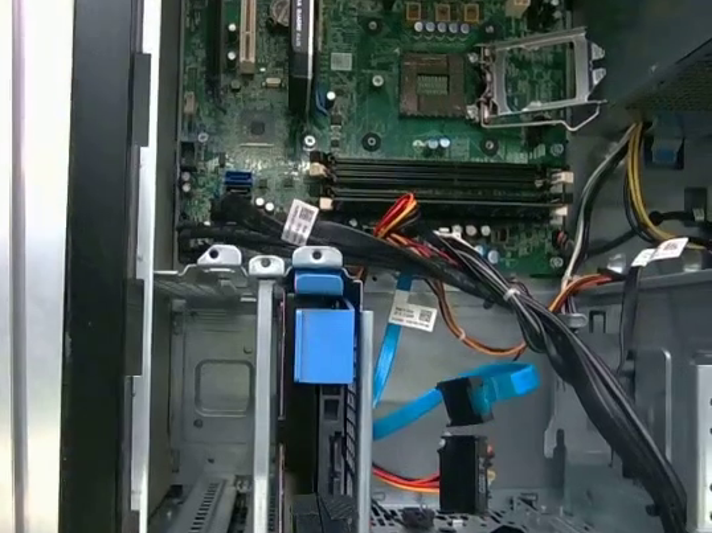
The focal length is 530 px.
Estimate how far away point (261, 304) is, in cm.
18.8
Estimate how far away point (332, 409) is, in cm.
18.9
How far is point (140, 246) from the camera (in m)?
0.17
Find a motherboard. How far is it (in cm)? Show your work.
Location: (334, 101)
Opposite edges: (180, 135), (565, 135)
Size in the image = 565 - 180 = 385 px
Physical size ≈ 24.2 cm
Depth = focal length · physical size / size in the image = 530 · 24.2 / 385 = 33.3 cm
